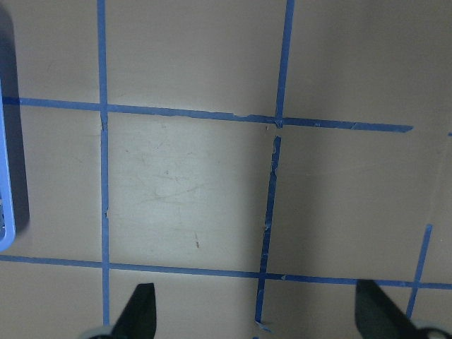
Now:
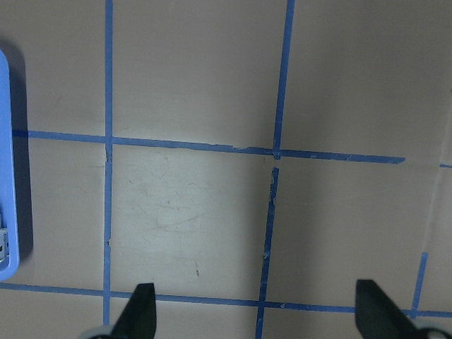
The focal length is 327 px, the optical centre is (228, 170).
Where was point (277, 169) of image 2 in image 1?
[279, 138]
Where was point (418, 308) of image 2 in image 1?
[420, 280]
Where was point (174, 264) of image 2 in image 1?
[173, 236]
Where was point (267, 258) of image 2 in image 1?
[268, 229]
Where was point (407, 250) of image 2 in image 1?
[411, 221]
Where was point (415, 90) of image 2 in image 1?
[426, 53]
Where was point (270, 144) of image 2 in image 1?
[272, 112]
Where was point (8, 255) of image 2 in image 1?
[4, 226]
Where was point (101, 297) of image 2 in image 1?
[100, 269]
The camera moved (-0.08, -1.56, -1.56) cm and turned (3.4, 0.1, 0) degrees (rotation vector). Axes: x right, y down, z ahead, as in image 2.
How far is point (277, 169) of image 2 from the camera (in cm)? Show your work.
Same point in image 1: (279, 138)
Lens distortion: small
Corrected for the turn = (279, 138) rotated by (-3.4, -0.1, 0) degrees = (278, 158)
Disparity in y = 158 − 169 = -11 px
Pixels from centre = 158 − 170 = -12 px
Depth = (focal length × move down − pixels from centre × move ahead) / disparity = (327 × (-1.56) − (-12) × (-1.56)) / (-11) = (-510.12 − 18.72) / (-11) = -528.84 / (-11) = 48.1 cm
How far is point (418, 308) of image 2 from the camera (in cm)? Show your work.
Same point in image 1: (420, 280)
Lens distortion: small
Corrected for the turn = (420, 280) rotated by (-3.4, -0.1, 0) degrees = (423, 302)
Disparity in y = 302 − 308 = -6 px, too small to triangulate
Depth by eye ≈ 51.4 cm
